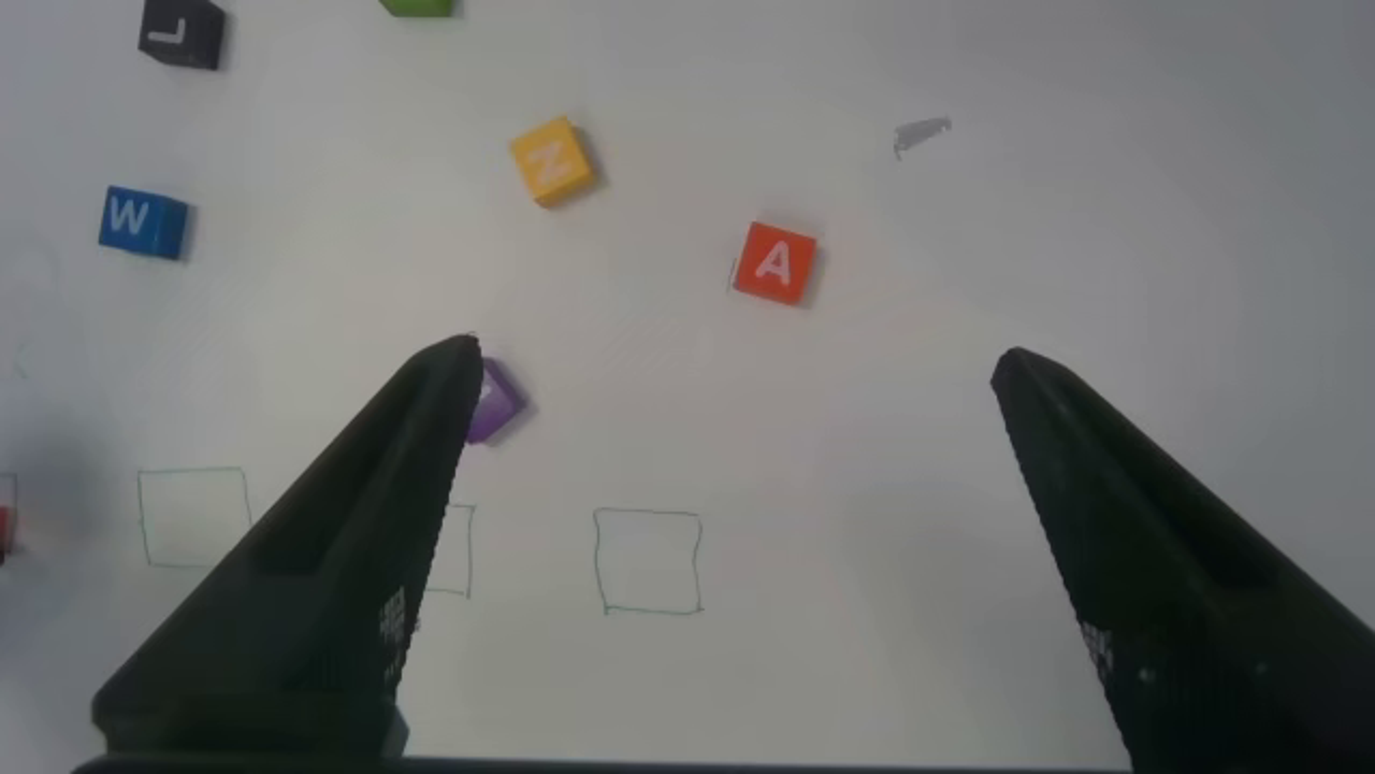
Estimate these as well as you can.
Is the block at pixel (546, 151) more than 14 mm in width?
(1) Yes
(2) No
(1)
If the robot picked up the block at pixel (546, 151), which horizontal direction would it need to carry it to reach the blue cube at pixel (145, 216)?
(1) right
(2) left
(2)
